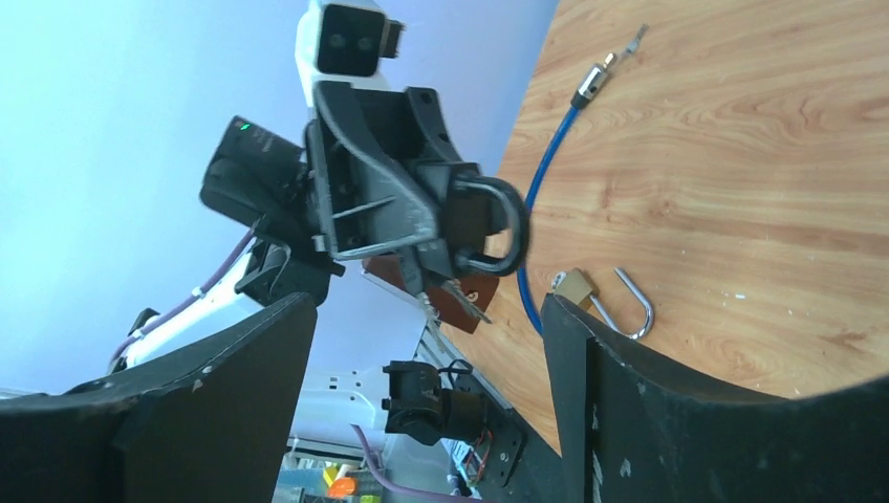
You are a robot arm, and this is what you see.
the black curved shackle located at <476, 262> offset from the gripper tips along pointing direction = 4.0 centimeters
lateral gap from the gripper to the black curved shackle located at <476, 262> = 2.2 centimeters right
